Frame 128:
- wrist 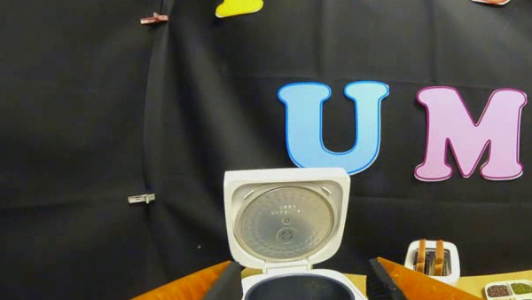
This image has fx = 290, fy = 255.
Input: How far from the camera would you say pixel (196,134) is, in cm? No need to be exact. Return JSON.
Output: {"value_cm": 97}
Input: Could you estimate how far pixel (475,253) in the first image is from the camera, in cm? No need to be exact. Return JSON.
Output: {"value_cm": 63}
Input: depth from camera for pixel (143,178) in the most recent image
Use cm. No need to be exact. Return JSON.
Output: {"value_cm": 100}
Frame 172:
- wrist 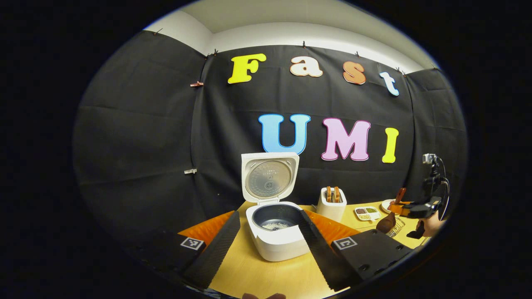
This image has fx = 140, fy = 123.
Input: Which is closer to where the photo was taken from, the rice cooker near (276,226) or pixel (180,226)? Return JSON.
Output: {"value": "rice cooker near (276,226)"}
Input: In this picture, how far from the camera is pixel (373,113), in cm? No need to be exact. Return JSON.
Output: {"value_cm": 68}
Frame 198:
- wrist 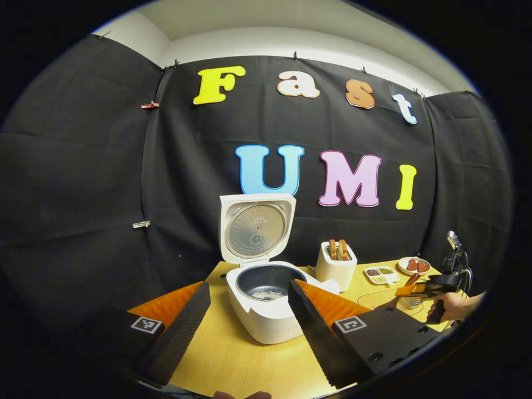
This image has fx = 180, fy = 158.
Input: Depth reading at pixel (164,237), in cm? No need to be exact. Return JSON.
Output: {"value_cm": 83}
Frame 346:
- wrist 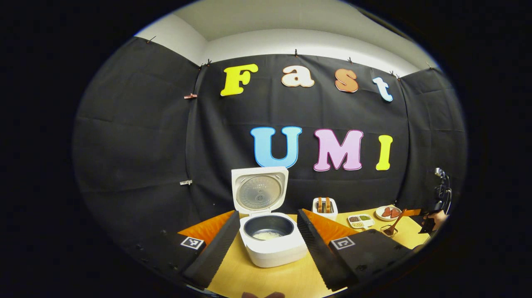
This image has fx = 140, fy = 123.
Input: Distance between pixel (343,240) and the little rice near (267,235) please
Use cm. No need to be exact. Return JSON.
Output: {"value_cm": 58}
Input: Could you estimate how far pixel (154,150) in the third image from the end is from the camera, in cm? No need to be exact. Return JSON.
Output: {"value_cm": 57}
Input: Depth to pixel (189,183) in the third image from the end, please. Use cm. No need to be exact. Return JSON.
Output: {"value_cm": 84}
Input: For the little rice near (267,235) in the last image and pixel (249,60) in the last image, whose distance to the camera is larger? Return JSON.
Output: {"value": "pixel (249,60) in the last image"}
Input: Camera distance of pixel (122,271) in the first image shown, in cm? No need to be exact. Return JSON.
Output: {"value_cm": 86}
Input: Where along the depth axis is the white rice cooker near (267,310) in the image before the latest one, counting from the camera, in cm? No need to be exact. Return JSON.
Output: {"value_cm": 30}
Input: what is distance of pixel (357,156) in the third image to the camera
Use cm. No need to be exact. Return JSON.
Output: {"value_cm": 82}
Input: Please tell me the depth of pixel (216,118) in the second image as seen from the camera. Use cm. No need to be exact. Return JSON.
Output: {"value_cm": 87}
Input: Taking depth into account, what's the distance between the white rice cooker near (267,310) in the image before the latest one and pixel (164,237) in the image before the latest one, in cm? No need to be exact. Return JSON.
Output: {"value_cm": 77}
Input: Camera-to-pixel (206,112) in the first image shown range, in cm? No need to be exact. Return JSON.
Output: {"value_cm": 94}
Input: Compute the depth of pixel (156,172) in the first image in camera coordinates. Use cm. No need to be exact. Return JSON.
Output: {"value_cm": 100}
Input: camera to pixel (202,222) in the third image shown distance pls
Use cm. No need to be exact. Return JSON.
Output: {"value_cm": 85}
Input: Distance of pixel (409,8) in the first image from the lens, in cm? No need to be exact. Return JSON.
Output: {"value_cm": 69}
